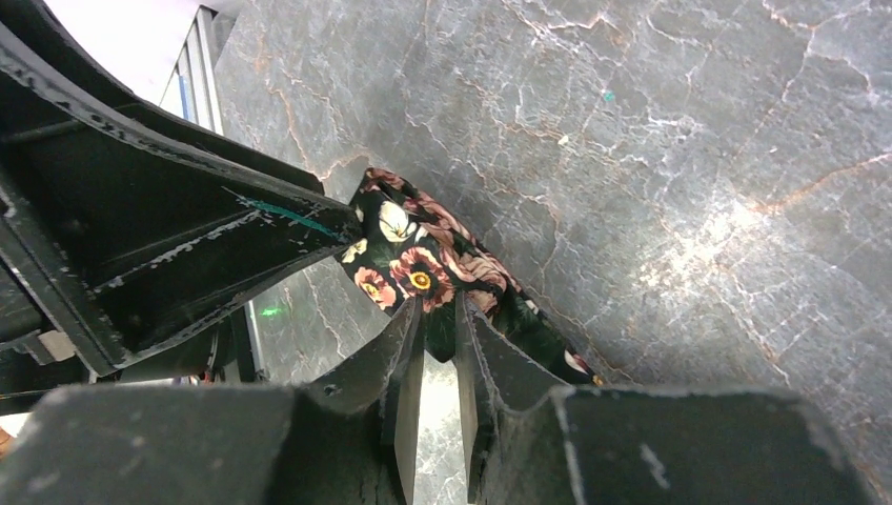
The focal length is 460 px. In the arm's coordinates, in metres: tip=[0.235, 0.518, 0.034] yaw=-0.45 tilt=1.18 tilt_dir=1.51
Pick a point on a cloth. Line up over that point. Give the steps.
Cloth: at (419, 258)
Where the gripper would land: (441, 305)
Offset right in the image ~ -0.006 m
Offset up in the image ~ 0.016 m
Image right, in the arm's axes = (cos(yaw), sin(yaw)) = (cos(-0.45), sin(-0.45)) = (0.900, -0.435)
Image up, in the arm's axes = (-sin(yaw), cos(yaw)) = (0.435, 0.900)
Move = offset right * image right + offset up * image up = -0.006 * (0.900, -0.435) + 0.016 * (0.435, 0.900) = (0.002, 0.017) m
Goal = tip + move = (0.235, 0.518) + (0.002, 0.017) = (0.237, 0.535) m
Distance to move = sqrt(0.002**2 + 0.017**2) = 0.017 m
Lined up before the move (within 0.02 m)? 0.017 < 0.02, so yes
